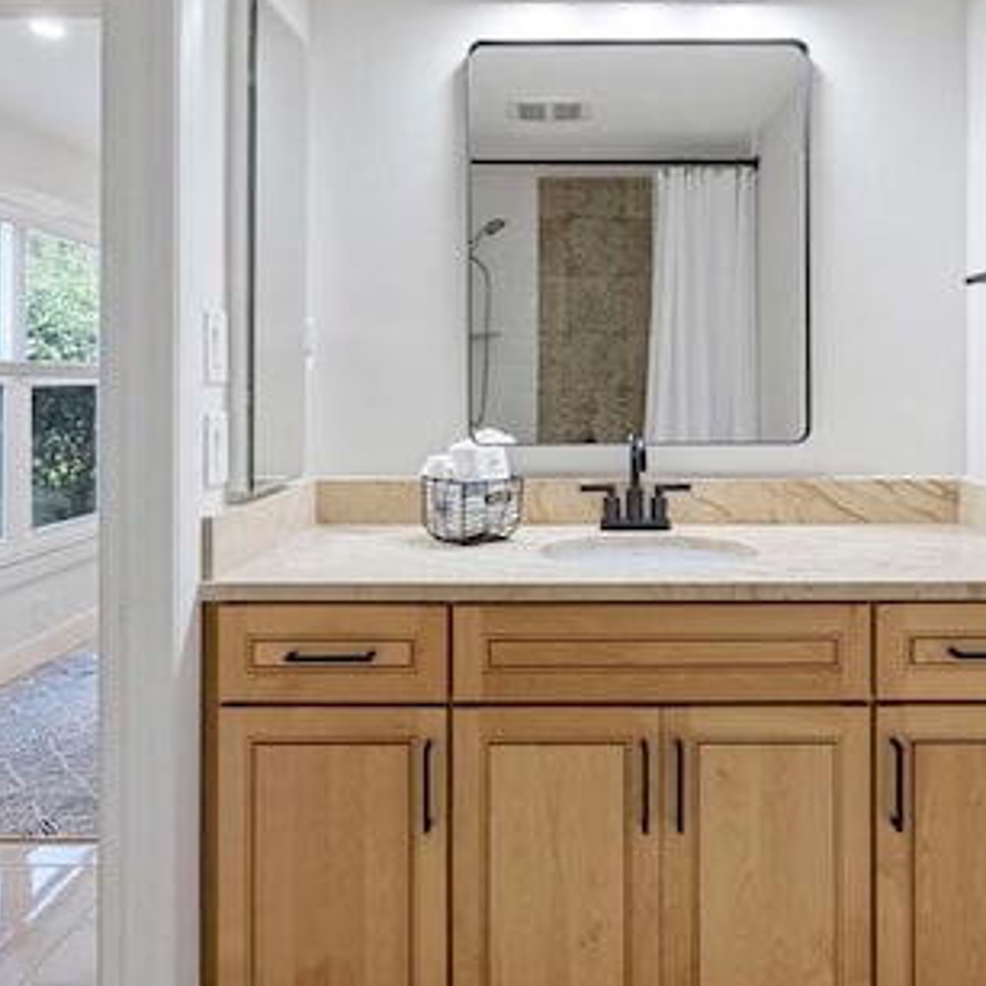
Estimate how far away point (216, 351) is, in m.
1.888
